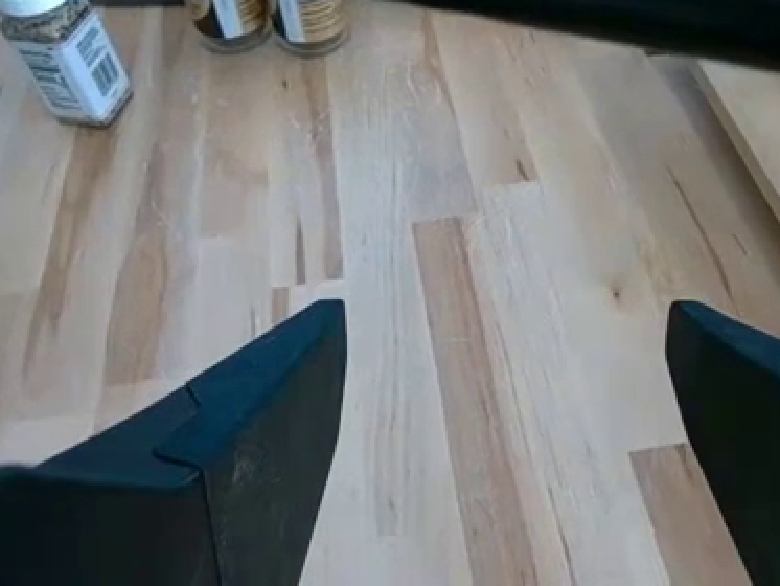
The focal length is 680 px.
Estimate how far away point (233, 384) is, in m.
0.07
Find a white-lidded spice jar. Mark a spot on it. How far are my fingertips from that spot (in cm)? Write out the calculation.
Where the fingertips would meet: pixel (514, 329), depth ≈ 10.9 cm
White-lidded spice jar: pixel (51, 24), depth ≈ 40.8 cm
Ahead = object depth − fingertip depth = 40.8 − 10.9 = 29.9 cm
Right of the fingertips ≈ -25.3 cm
Down from the fingertips ≈ -13.4 cm
Straight-line distance = √(ahead² + right² + down²) = √(29.9² + (-25.3)² + (-13.4)²) = 41.4 cm
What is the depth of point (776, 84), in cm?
43.9
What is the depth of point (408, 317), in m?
0.38
